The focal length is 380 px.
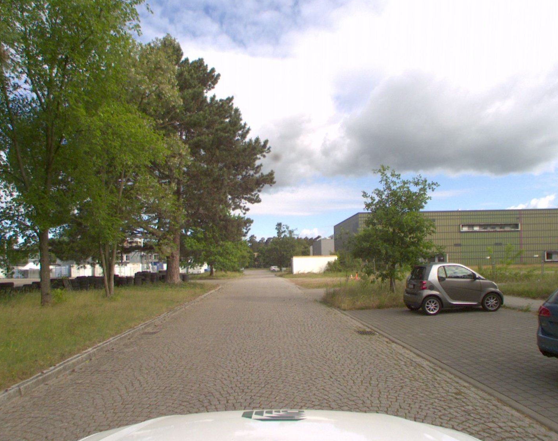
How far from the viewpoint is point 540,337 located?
5.15 metres

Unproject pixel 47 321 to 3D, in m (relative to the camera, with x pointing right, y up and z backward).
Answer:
(-5.71, -2.46, -9.03)

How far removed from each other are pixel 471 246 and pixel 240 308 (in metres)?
64.9

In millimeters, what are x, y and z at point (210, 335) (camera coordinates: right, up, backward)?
(-1579, -2601, -8488)

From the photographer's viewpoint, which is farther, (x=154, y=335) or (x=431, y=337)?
(x=154, y=335)

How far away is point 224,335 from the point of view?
839cm

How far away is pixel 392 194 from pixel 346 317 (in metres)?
6.17

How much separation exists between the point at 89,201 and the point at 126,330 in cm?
623

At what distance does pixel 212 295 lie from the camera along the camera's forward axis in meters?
21.1

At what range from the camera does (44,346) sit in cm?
644

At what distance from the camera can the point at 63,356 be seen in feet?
20.6

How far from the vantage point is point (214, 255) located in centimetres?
5033

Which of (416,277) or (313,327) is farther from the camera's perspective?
(416,277)

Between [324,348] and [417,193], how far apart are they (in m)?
10.4

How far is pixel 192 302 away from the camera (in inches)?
681

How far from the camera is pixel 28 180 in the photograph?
43.4 feet

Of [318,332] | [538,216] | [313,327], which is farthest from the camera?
[538,216]

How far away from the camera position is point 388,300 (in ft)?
45.5

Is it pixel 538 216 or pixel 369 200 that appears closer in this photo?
pixel 369 200

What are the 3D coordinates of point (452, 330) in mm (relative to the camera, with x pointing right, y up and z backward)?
(4010, -2530, -8721)

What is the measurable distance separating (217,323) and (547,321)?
7602 mm

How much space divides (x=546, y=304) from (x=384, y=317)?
20.7ft

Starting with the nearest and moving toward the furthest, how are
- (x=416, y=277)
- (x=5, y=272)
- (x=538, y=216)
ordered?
(x=416, y=277) → (x=5, y=272) → (x=538, y=216)
